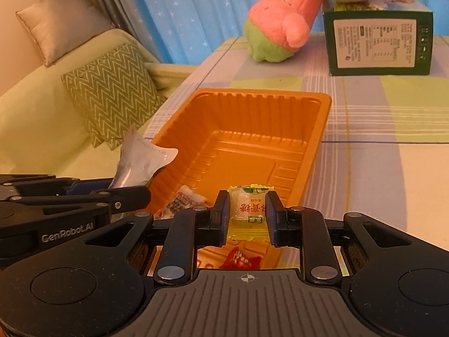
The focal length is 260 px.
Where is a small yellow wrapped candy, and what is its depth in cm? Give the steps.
Pixel: (248, 216)
Endpoints: (249, 241), (250, 184)
Apparent span = sqrt((250 - 249)^2 + (241 - 184)^2) = 57 px
True span ≈ 3.1 cm
Distance = focal length * true span / apparent span = 260 * 3.1 / 57 = 14.1 cm
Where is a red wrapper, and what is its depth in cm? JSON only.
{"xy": [241, 258], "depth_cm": 24.2}
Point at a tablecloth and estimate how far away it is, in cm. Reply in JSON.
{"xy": [405, 173], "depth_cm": 28.3}
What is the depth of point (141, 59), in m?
1.17
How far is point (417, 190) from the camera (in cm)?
25.9
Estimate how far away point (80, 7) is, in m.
1.09
